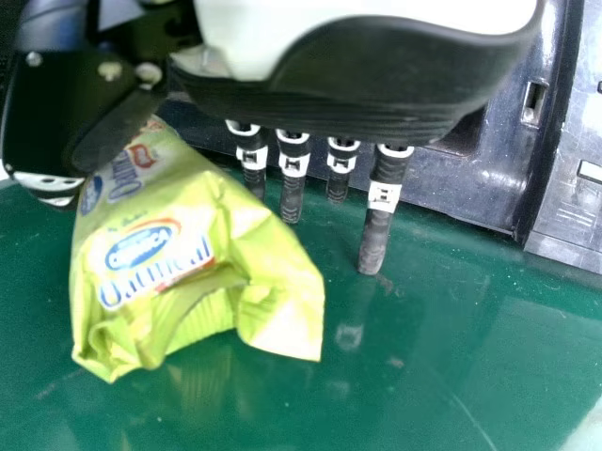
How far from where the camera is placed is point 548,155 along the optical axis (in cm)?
17.0

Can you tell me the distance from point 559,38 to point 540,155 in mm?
74

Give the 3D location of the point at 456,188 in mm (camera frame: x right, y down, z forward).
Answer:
(94, -10, 216)

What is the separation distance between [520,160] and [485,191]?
0.03 meters

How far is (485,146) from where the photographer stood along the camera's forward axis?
20.1 cm

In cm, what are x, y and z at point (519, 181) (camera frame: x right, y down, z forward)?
(13.2, -1.4, 19.6)

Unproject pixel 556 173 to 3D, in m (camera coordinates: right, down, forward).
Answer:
(0.135, -0.017, 0.162)

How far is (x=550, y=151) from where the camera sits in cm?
16.8

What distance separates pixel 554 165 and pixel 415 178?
0.09 m

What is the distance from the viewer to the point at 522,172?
0.19 meters

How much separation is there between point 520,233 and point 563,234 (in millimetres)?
30

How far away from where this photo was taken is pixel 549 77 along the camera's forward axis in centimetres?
16.9

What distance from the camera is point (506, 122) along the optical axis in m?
0.19

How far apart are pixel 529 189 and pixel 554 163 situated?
0.107ft

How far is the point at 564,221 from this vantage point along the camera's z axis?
0.548 ft

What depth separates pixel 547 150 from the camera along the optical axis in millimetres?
172

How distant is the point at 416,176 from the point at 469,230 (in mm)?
51

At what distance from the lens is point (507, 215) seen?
0.672 feet
